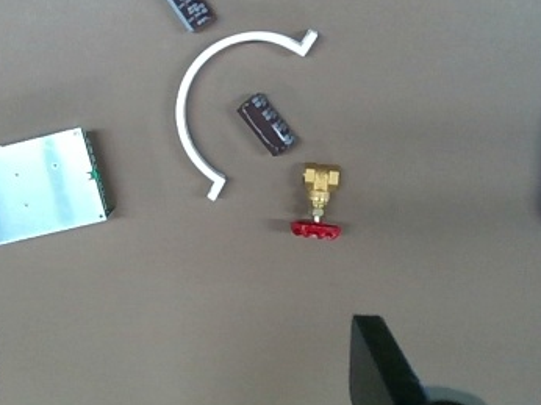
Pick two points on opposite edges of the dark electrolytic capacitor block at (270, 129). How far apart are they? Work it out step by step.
Actual size: about 6.4 cm
Edge pixels: (247, 99), (286, 149)
Apparent size = sqrt((286 - 247)^2 + (149 - 99)^2) = 63 px
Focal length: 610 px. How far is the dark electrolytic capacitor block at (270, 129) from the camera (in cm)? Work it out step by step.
Distance = focal length * actual size / apparent size = 610 * 6.4 / 63 = 62.0 cm
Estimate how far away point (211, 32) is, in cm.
62.2
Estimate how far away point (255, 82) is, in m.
0.627
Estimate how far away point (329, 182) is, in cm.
61.0
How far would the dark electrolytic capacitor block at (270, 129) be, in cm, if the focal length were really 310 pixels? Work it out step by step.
Distance = focal length * actual size / apparent size = 310 * 6.4 / 63 = 31.5 cm
